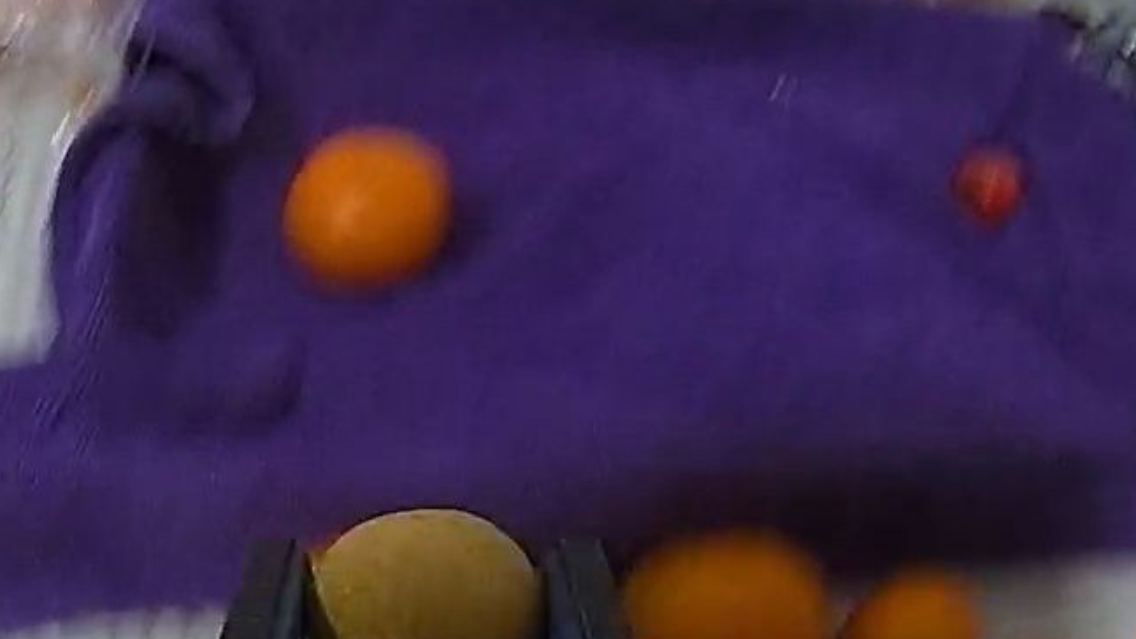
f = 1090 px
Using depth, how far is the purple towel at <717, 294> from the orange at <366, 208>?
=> ~0.097 m.
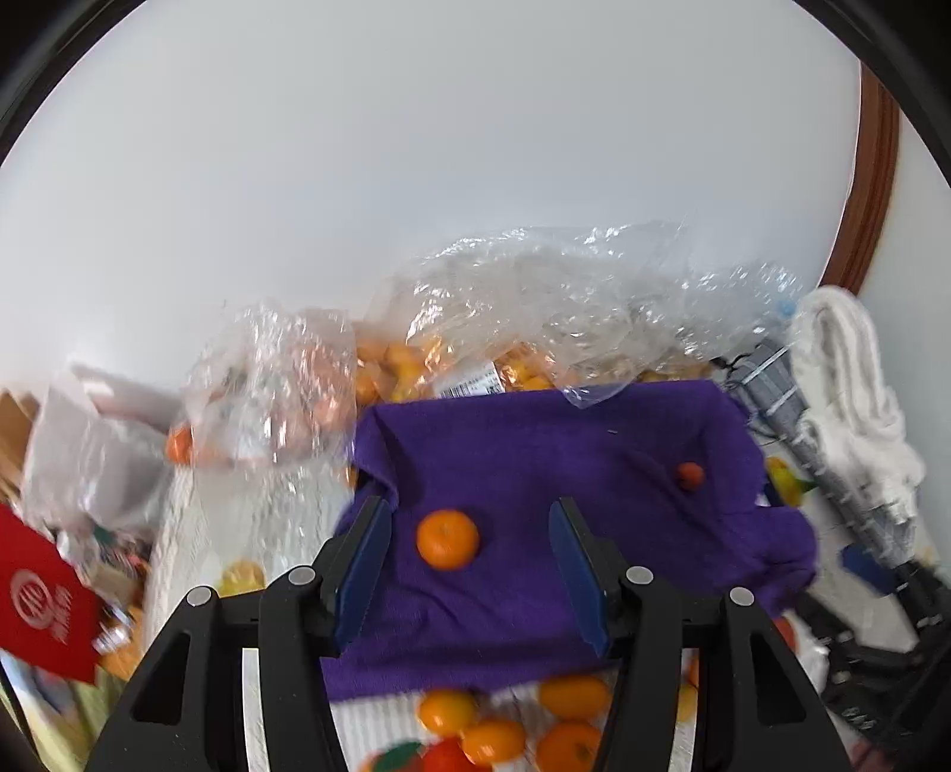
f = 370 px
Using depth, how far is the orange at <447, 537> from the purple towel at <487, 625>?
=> ~0.063 m.
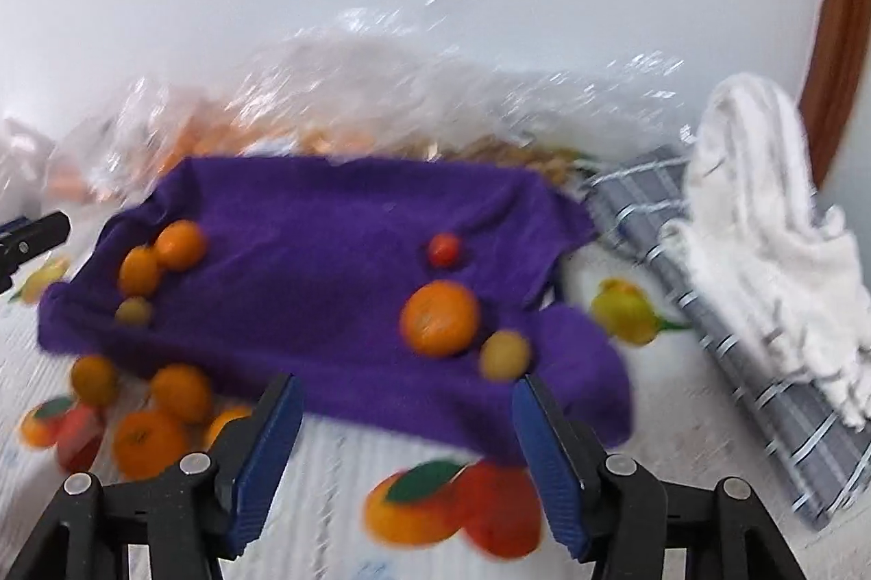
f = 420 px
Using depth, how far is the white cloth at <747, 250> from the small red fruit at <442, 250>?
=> ~0.210 m.
